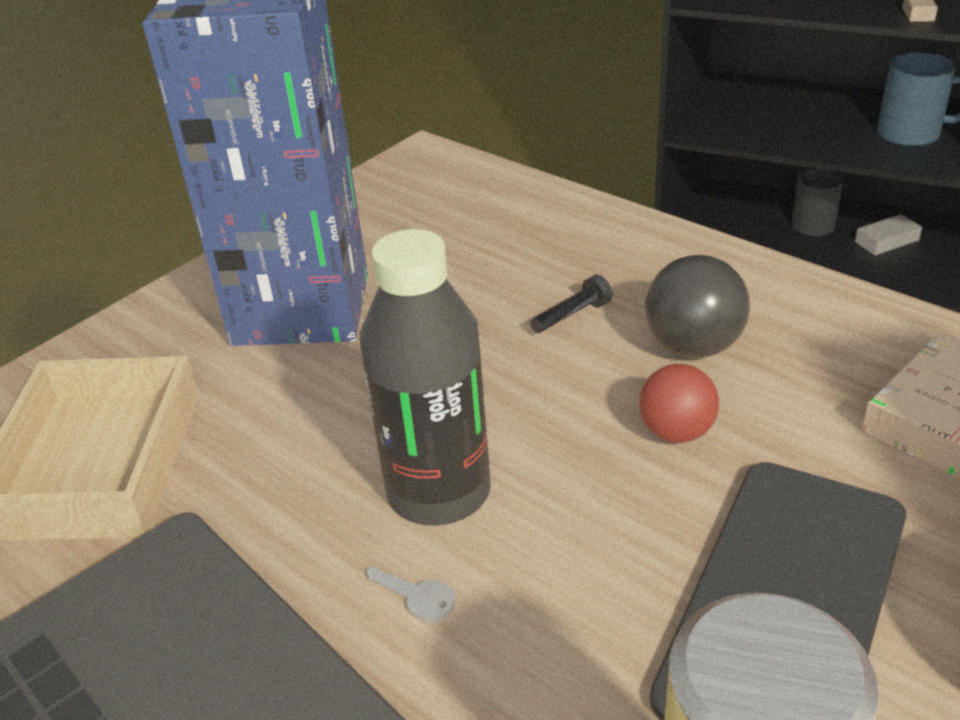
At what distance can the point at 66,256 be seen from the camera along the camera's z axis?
2229mm

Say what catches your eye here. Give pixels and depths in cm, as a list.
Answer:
- ball (679, 403): 50.3 cm
- bolt (586, 297): 61.2 cm

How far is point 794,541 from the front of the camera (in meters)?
0.464

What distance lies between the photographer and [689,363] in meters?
0.578

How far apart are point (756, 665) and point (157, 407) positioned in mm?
396

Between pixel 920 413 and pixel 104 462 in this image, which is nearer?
pixel 920 413

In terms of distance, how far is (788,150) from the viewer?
1.534m

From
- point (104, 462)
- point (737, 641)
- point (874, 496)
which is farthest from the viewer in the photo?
point (104, 462)

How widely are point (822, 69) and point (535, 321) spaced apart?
129.6 centimetres

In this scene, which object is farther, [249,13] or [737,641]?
[249,13]

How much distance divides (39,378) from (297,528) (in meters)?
0.178

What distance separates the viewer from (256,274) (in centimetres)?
58.4

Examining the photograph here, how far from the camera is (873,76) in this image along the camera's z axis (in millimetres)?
1665

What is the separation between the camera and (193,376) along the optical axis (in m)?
0.576

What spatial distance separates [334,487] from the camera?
1.706ft

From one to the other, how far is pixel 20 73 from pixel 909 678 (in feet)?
10.466

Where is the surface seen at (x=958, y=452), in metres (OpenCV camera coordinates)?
(0.226, 0.044, 0.490)

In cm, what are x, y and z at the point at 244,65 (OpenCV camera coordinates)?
(-11.5, -14.4, 50.7)
